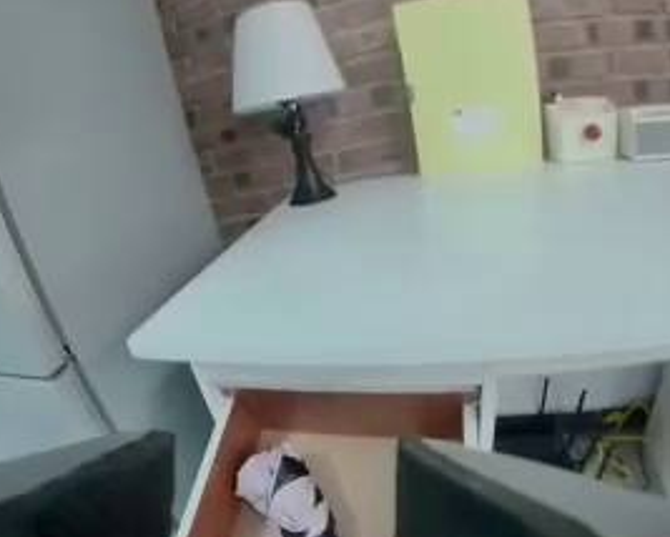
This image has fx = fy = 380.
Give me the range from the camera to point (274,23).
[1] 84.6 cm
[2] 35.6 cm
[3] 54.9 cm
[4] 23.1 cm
[3] 54.9 cm
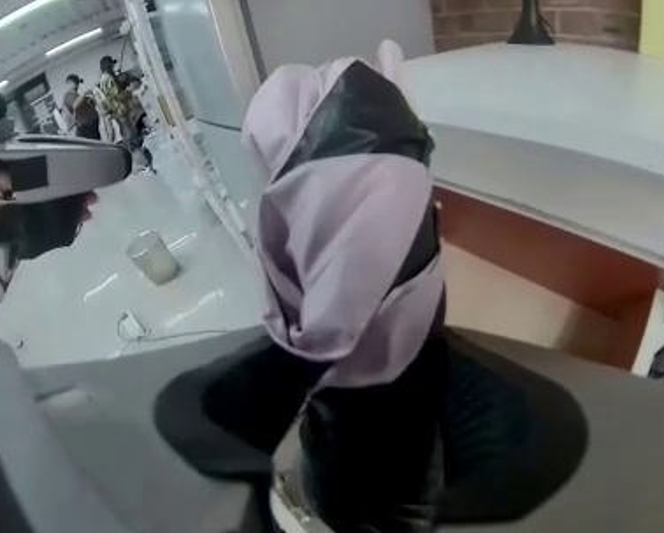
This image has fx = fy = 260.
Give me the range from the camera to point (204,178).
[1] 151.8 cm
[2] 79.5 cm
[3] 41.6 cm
[2] 79.5 cm
